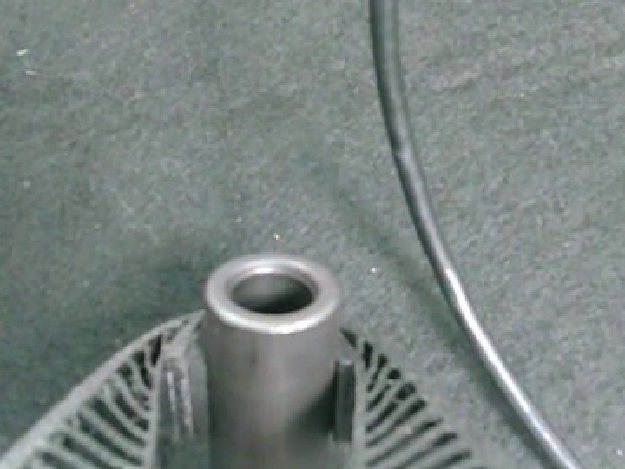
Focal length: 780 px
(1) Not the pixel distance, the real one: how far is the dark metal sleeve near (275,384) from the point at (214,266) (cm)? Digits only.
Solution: 5.0
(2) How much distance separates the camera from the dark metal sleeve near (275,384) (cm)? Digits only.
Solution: 10.9
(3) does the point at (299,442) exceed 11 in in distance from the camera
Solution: No
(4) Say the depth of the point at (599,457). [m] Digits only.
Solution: 0.136
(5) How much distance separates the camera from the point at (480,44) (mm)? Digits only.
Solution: 165
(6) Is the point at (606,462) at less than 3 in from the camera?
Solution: No
